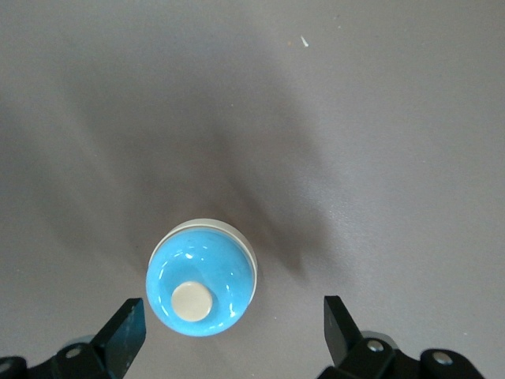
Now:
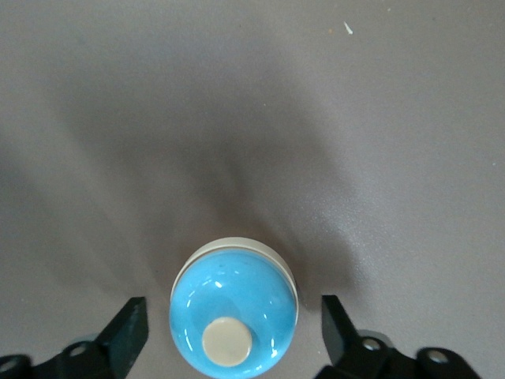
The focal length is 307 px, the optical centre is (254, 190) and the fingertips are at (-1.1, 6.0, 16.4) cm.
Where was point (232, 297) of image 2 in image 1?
[199, 267]
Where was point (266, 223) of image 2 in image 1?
[246, 204]
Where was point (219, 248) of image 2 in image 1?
[192, 227]
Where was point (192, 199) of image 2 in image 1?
[181, 181]
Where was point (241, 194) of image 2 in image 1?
[226, 178]
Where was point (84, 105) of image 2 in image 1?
[89, 99]
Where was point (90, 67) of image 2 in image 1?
[93, 66]
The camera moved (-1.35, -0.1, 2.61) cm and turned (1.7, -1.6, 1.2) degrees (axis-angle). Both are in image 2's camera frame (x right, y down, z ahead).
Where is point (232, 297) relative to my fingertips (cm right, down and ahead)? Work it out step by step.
In image 1: (199, 267)
Lens distortion: small
Without the rotation = (199, 267) rotated by (-1.7, 1.6, -1.2) degrees = (209, 277)
Parallax in x = 209 - 232 = -23 px
Pixels from centre = 209 - 254 = -45 px
Depth = (focal length * move right - pixels from centre * move ahead) / parallax = (307 * (-1.35) - (-45) * 2.61) / (-23) = (-414.45 - (-117.45)) / (-23) = -297 / (-23) = 12.9 cm
Right of the camera = (x - centre x) * depth / focal length = (232 - 254) * 12.9 / 307 = -0.9 cm
Down from the camera = (y - centre y) * depth / focal length = (297 - 190) * 12.9 / 307 = 4.5 cm
Offset = (right, down, depth) - fingertips = (-0.9, 4.5, 12.9) - (-1.1, 6.0, 16.4) = (0.2, -1.5, -3.5) cm
Between the fingers? no
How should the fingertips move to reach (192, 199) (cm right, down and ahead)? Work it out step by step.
In image 1: (181, 181)
Lens distortion: small
Without the rotation = (181, 181) rotated by (-1.7, 1.6, -1.2) degrees = (190, 192)
Parallax in y = 192 - 199 = -7 px, too small to triangulate
Estimated depth ~ 15.5 cm
Right of the camera = (x - centre x) * depth / focal length = (192 - 254) * 15.5 / 307 = -3.1 cm
Down from the camera = (y - centre y) * depth / focal length = (199 - 190) * 15.5 / 307 = 0.5 cm
Offset = (right, down, depth) - fingertips = (-3.1, 0.5, 15.5) - (-1.1, 6.0, 16.4) = (-2.0, -5.5, -0.9) cm
Between the fingers? no
